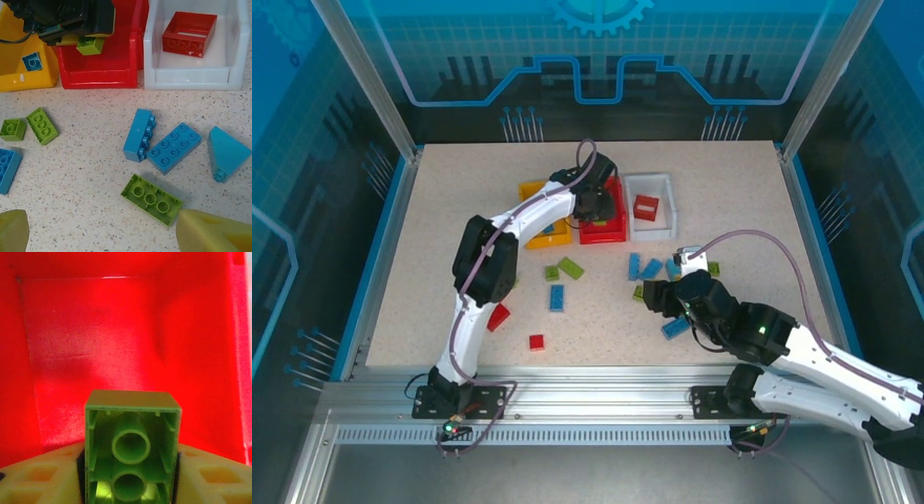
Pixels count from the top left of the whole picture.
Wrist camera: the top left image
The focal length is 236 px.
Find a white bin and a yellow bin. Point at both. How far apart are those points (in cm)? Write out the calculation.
White bin: at (193, 77), depth ≈ 30.8 cm
Yellow bin: at (7, 65), depth ≈ 44.6 cm
Offset across the image ≈ 30.4 cm
Depth offset = 44.6 - 30.8 = 13.8 cm
Total distance = √(offset across the image² + depth offset²) = √(30.4² + 13.8²) = 33.4 cm
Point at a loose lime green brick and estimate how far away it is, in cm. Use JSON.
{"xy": [151, 199], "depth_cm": 27.1}
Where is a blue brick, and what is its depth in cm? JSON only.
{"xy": [32, 60], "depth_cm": 43.6}
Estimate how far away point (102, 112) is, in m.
0.367
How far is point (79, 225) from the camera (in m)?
0.296
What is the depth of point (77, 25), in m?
0.263
